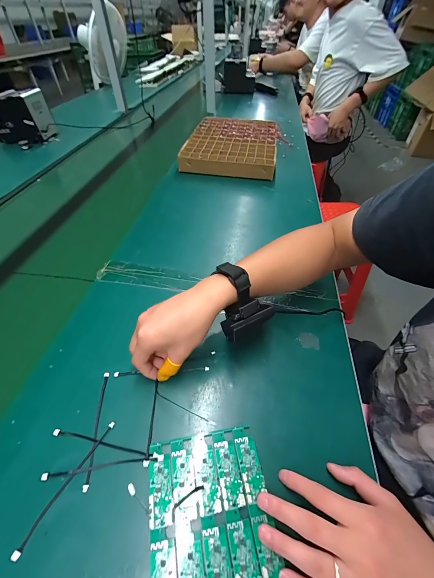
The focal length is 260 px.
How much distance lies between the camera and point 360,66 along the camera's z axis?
45.14 inches

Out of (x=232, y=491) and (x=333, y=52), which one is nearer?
(x=232, y=491)

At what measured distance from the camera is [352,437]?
0.992ft

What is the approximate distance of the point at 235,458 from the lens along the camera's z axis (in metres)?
0.288

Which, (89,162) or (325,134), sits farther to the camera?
(325,134)

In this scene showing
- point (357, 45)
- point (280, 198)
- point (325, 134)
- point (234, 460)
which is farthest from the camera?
point (325, 134)

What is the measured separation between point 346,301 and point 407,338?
0.941 meters

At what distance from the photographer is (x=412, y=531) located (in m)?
0.228

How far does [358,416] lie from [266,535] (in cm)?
16.6

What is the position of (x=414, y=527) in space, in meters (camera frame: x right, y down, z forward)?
(0.179, 0.216, 0.232)

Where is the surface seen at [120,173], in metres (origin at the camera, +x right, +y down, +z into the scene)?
(-0.456, -0.547, 1.210)

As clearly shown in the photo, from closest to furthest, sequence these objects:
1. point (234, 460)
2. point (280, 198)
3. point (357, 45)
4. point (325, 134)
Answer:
point (234, 460) < point (280, 198) < point (357, 45) < point (325, 134)

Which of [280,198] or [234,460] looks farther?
[280,198]

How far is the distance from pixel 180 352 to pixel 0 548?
239mm

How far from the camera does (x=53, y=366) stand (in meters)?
0.357

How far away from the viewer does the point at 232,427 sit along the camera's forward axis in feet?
1.026

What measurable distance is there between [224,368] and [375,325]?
1.162 metres

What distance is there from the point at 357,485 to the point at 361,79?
1.600 m

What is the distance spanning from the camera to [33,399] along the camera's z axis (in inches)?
12.98

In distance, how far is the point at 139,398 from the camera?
0.331 meters

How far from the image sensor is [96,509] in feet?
0.852

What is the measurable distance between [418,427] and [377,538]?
0.152 meters

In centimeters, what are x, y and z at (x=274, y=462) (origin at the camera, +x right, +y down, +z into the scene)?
(6.5, 19.7, 29.1)
